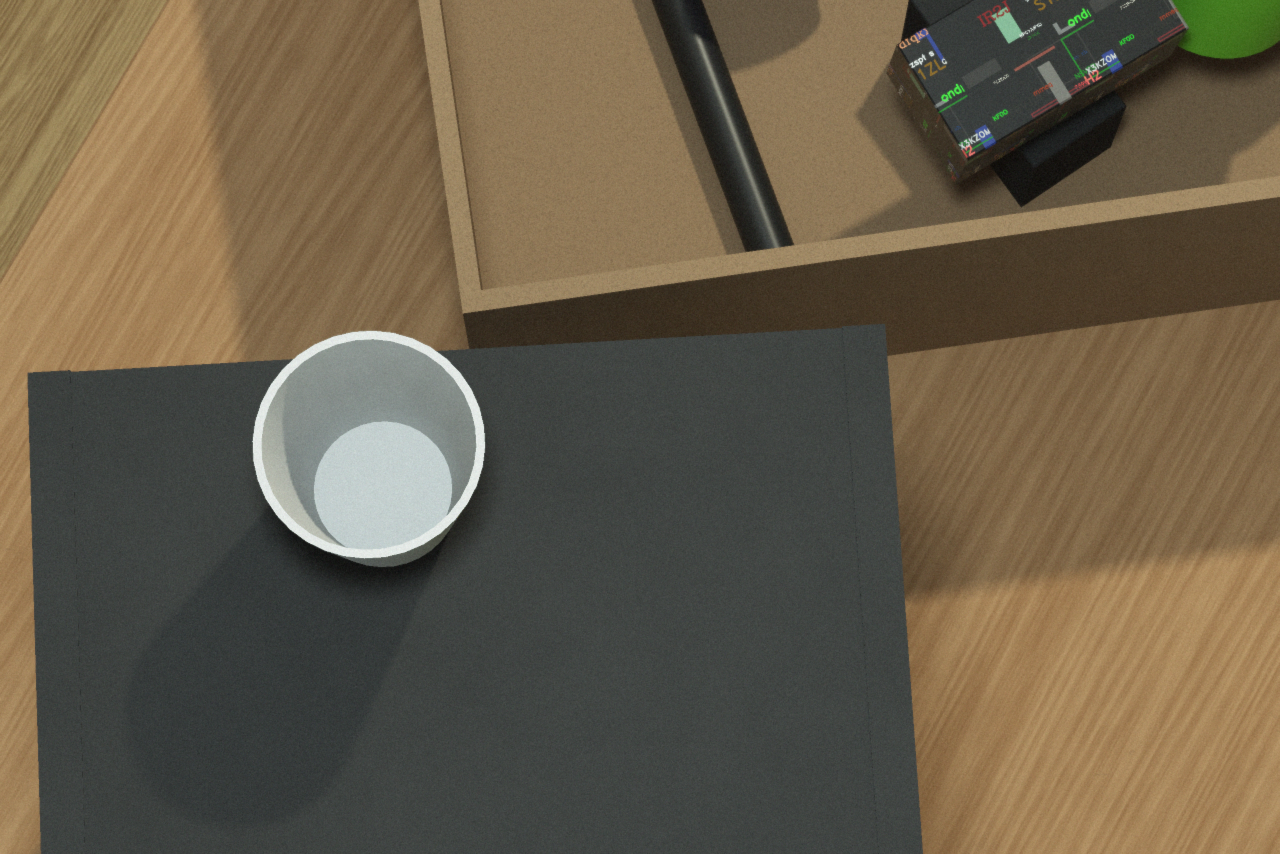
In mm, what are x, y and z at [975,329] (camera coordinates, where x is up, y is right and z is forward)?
(50, 171, 2181)

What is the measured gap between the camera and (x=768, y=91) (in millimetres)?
2238

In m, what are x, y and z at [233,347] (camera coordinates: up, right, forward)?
(0.041, -0.210, 2.213)

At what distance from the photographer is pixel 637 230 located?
7.292 ft

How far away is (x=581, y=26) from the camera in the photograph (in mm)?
2246

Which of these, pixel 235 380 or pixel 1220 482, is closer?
pixel 235 380

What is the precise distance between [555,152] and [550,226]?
4.0cm

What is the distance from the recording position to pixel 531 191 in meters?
2.227

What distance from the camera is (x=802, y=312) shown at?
2089 mm

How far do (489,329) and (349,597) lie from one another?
0.475m

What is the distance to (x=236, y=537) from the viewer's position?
1.572 metres

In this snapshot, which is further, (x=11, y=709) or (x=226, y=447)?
(x=11, y=709)

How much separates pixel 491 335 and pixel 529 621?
0.490 m

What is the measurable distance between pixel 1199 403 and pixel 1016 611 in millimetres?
145

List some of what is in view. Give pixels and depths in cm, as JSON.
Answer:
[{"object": "box", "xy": [1023, 69], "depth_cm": 205.0}]

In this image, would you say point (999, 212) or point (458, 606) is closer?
point (458, 606)

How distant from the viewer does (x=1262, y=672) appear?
2.176 m

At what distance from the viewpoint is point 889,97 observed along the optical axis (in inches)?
88.09
